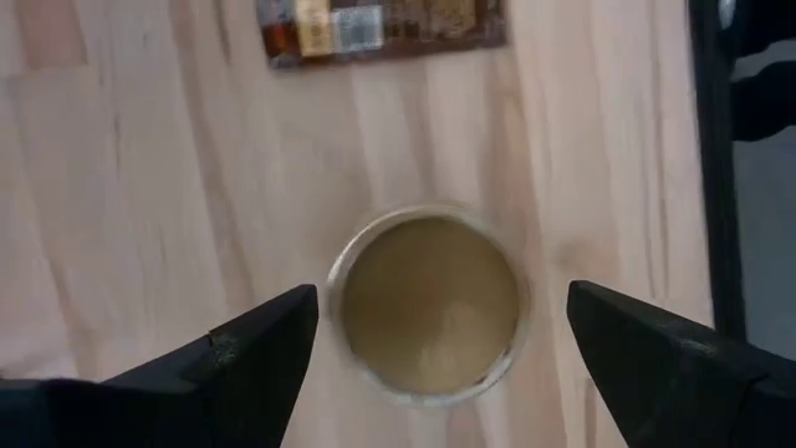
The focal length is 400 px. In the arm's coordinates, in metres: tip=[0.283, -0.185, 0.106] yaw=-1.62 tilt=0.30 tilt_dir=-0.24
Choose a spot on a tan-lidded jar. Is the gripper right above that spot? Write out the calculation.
Tan-lidded jar: pixel (428, 305)
Going straight down, the gripper lands at: (436, 294)
Error right in the image ~ -0.002 m
Error up in the image ~ -0.003 m
Image right, in the arm's axes = (cos(yaw), sin(yaw)) = (cos(-1.62), sin(-1.62)) = (-0.049, -0.999)
Image up, in the arm's axes = (-sin(yaw), cos(yaw)) = (0.999, -0.049)
Move = error right * image right + error up * image up = -0.002 * (-0.049, -0.999) + (-0.003) * (0.999, -0.049) = (-0.003, 0.002) m
Target = tip + move = (0.283, -0.185) + (-0.003, 0.002) = (0.280, -0.183) m
Length of the move = sqrt((-0.003)**2 + 0.002**2) = 0.004 m
Lined up (within 0.02 m)? 0.004 < 0.02, so yes
